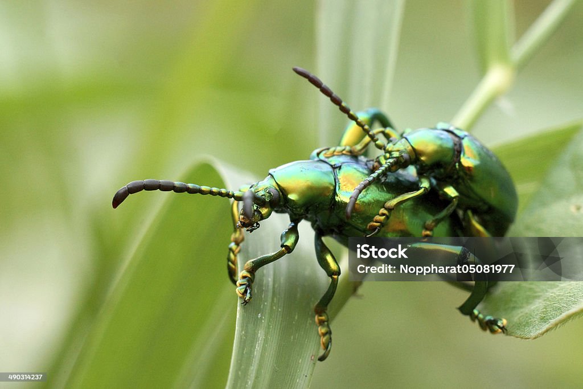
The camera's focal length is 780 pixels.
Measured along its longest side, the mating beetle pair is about 3 cm.
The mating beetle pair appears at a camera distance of 6 cm.
